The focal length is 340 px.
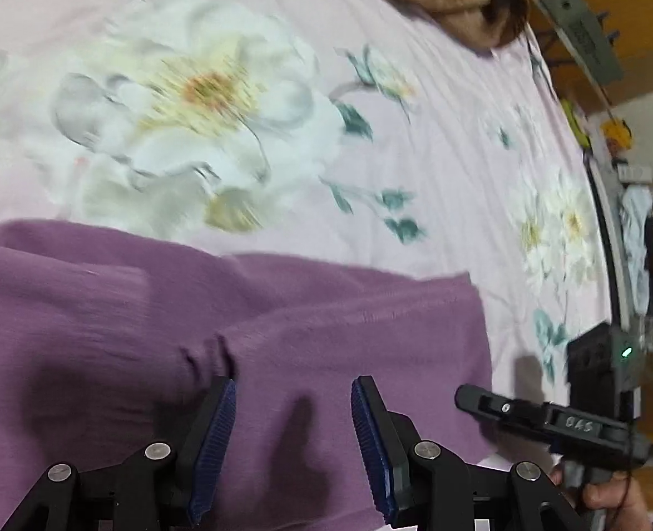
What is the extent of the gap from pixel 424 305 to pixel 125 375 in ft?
0.526

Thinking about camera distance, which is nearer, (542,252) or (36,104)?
(36,104)

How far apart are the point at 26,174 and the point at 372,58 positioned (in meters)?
0.284

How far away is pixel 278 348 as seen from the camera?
0.474ft

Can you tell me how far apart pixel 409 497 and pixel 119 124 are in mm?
211

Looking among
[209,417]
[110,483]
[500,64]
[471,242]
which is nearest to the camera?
[110,483]

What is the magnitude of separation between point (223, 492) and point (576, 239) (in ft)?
1.931

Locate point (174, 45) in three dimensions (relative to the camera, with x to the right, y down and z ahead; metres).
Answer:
(-0.098, -0.152, 0.181)

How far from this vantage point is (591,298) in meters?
0.440

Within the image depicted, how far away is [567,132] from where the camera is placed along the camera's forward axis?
1.751ft

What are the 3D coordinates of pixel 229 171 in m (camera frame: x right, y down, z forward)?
(-0.054, -0.055, 0.186)

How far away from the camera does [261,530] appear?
12.4cm

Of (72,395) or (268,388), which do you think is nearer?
(72,395)

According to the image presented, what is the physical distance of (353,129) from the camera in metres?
0.238

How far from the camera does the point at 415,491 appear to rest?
0.217 feet

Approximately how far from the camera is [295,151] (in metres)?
0.209

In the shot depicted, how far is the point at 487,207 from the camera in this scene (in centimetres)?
31.1

